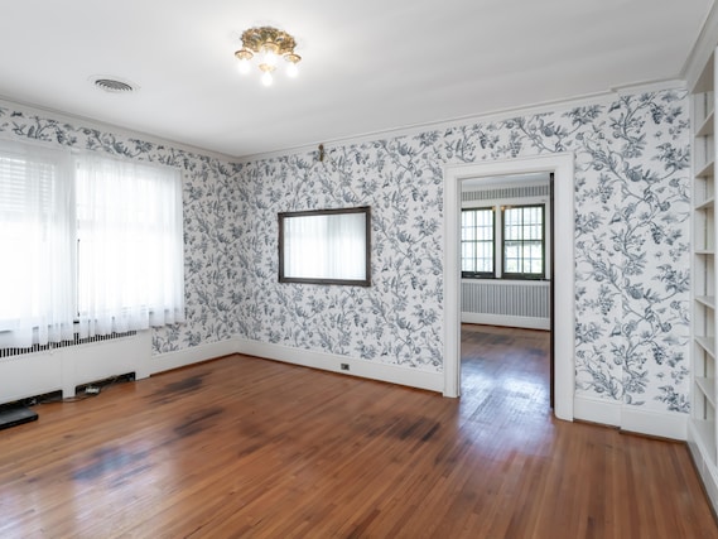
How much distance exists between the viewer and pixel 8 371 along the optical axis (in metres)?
3.50

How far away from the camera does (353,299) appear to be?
478 cm

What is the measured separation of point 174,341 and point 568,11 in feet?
15.6

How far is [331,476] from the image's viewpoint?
2.61 m

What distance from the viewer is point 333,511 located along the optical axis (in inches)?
88.7

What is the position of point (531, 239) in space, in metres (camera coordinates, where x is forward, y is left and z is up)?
(7.71, -3.10, 0.54)

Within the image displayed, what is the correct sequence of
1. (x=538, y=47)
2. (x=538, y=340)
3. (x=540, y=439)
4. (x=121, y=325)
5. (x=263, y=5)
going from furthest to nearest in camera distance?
(x=538, y=340)
(x=121, y=325)
(x=540, y=439)
(x=538, y=47)
(x=263, y=5)

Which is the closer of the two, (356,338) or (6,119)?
(6,119)

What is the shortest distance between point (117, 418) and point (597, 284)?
4.11 m

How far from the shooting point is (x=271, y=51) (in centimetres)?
253

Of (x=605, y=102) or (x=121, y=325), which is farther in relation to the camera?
(x=121, y=325)

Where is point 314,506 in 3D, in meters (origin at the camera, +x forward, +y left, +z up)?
(2.29, 0.24, -1.29)

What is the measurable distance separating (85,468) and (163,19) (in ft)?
9.02

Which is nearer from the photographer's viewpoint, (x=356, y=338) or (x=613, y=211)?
(x=613, y=211)

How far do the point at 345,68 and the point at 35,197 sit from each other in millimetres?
2930

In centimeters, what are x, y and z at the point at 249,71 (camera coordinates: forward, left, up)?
(293, 77, 139)

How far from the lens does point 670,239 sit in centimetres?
321

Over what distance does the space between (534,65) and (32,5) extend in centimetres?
299

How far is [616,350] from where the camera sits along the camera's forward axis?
3415 millimetres

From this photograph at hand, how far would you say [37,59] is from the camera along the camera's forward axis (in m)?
2.71

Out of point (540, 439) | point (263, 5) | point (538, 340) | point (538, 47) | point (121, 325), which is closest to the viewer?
point (263, 5)

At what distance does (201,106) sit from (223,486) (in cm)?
301

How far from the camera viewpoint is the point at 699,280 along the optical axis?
3019mm
